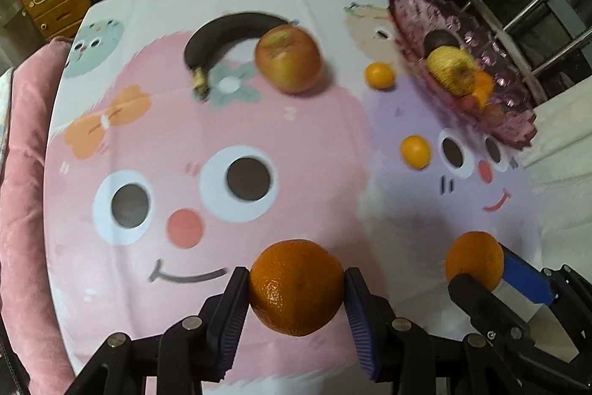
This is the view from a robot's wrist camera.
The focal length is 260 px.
In a NumPy image array indexed as img[row, col] with row 0 at the top, is the row index of the dark banana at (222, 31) smaller than that of the big orange at (295, 278)?
yes
If a level laser beam moves upward across the image from its bottom, which of the dark banana or the big orange at (295, 278) does it cross first?
the big orange
Moving straight at a fixed speed, which of the dark banana or the big orange at (295, 278) would take the camera fewer seconds to touch?
the big orange
